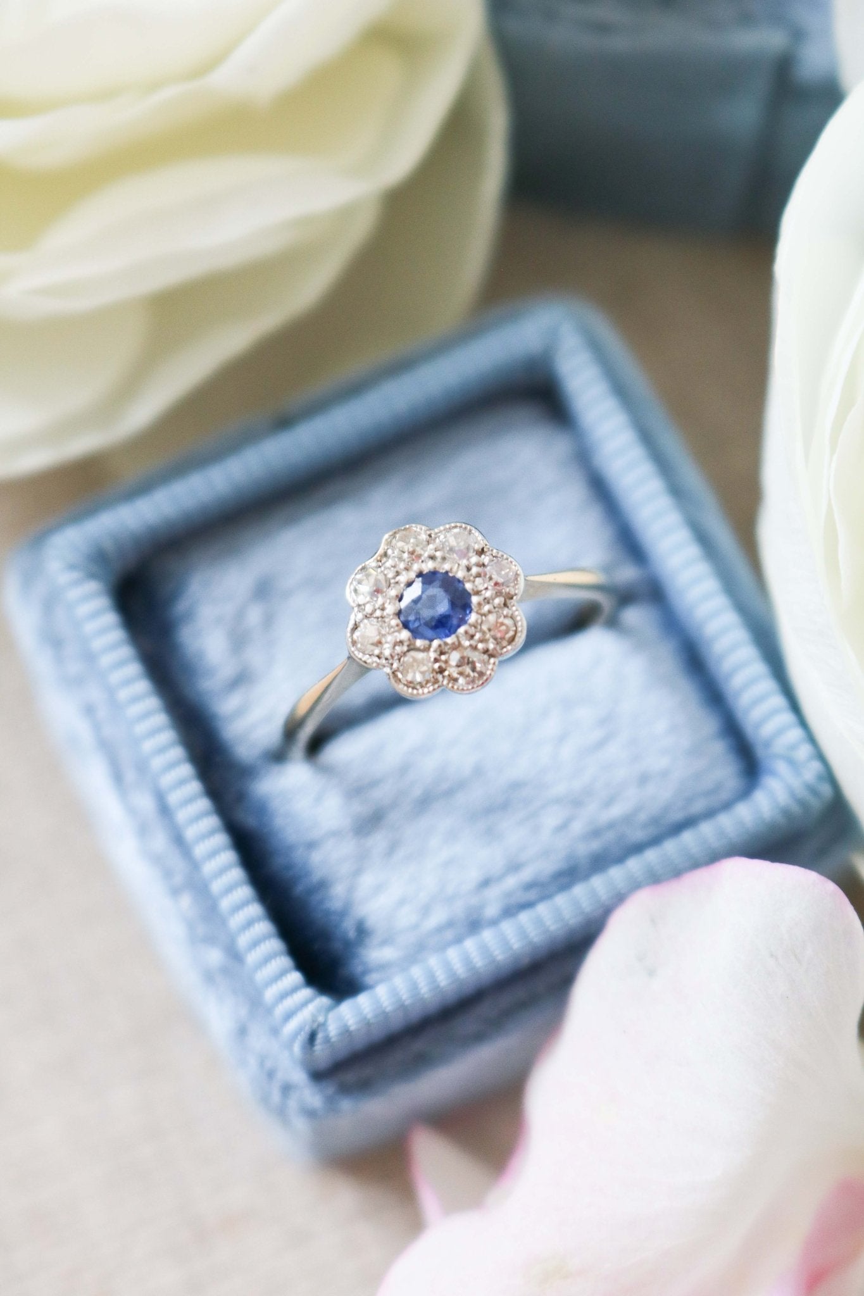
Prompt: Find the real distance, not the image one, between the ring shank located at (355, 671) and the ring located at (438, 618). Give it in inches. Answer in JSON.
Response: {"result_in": 0.2}

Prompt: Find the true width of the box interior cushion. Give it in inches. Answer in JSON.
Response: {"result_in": 1.5}

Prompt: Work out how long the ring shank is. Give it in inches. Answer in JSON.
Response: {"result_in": 0.8}

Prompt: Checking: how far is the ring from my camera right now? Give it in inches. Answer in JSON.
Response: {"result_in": 4.3}

